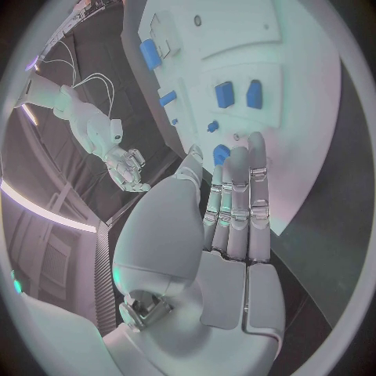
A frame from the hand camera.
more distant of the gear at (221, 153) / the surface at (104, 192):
The surface at (104, 192)
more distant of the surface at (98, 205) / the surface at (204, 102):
The surface at (98, 205)
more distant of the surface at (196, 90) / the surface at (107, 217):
The surface at (107, 217)
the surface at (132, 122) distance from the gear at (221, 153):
45 in
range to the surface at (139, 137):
41 in
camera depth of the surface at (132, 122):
37 in
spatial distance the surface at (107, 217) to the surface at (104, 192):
12 in
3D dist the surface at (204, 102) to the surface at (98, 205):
56 in
